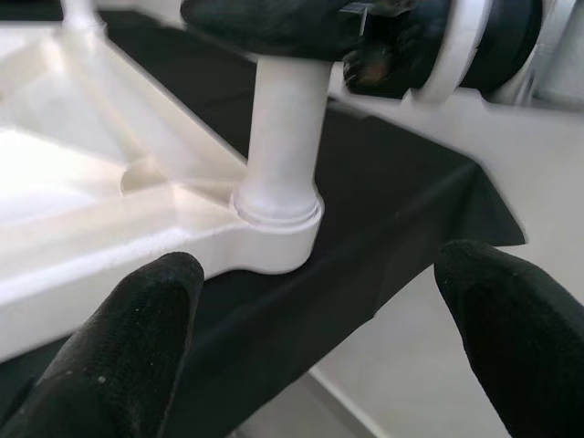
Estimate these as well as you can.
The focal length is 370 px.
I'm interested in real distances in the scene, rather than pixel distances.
How far does the spot at (268, 258) sit from the spot at (280, 304)? 31 millimetres
Less than 600 millimetres between the lens and the spot at (331, 327)? True or false? True
which is deeper the spot at (280, 304) or the spot at (520, 316) The spot at (280, 304)
Could you estimate how far the spot at (246, 293) is from the camera? 220 millimetres
Compute the norm of the vector from the spot at (331, 327) to the spot at (520, 316). 228 millimetres
farther from camera: the spot at (482, 368) than the spot at (443, 212)? True or false? False
I'm checking: the spot at (268, 258) further than 100 millimetres from the camera? True or false? True
